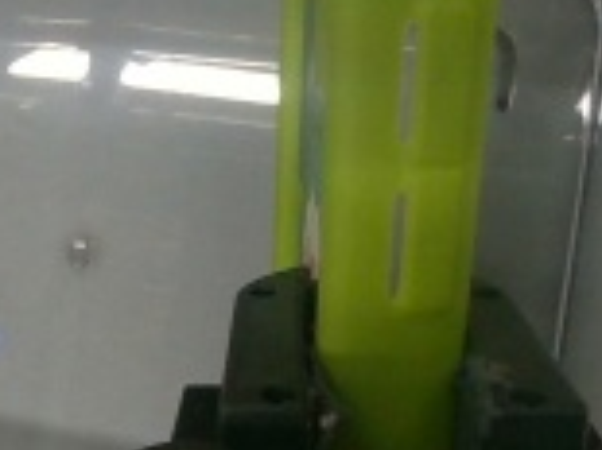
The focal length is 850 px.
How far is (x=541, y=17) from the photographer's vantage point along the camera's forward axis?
0.627 feet

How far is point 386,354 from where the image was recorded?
0.081 metres

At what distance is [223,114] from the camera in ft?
0.665

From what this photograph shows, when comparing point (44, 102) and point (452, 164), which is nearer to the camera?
point (452, 164)

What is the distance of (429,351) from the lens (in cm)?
8.1

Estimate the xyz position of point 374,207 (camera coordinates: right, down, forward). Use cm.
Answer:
(0.7, -0.1, 7.8)

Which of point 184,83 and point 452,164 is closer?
point 452,164

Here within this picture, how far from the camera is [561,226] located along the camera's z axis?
0.601 feet

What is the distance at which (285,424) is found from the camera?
0.074 m

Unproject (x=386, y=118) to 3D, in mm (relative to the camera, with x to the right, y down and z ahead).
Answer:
(7, -9, 76)

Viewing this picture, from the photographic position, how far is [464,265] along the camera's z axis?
0.080 metres

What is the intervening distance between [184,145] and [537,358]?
0.134 metres

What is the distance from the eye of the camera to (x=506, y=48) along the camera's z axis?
191 mm

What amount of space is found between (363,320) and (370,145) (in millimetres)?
17

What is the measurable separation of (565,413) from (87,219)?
6.01 inches

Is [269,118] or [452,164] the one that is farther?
[269,118]

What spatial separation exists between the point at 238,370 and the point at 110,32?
0.489ft

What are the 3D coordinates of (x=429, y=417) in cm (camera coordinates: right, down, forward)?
(1.3, 1.9, 8.3)

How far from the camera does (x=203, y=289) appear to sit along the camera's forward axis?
0.197 m

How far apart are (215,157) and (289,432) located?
13.3 centimetres
